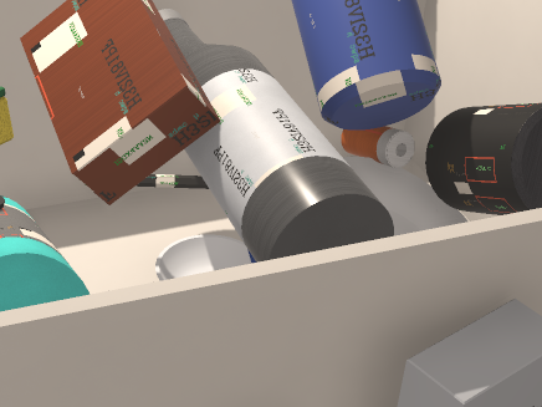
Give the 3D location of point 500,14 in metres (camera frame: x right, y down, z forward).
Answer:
(0.176, -0.146, 0.826)

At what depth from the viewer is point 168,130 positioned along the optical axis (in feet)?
2.047

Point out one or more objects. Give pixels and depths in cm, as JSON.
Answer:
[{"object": "bottle", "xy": [272, 159], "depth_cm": 59.1}, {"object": "battery", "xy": [381, 145], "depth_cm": 72.5}, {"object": "box", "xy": [116, 84], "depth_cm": 64.1}]

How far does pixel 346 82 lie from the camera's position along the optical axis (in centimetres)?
67.6

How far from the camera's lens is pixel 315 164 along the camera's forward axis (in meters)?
0.582

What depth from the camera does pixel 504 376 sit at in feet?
1.670

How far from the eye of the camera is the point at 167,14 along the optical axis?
0.790 meters

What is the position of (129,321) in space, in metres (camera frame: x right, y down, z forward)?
(-0.063, 0.053, 0.468)

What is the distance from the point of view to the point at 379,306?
526 mm

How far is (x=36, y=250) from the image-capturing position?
1.746 feet

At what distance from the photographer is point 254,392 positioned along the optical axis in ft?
1.727
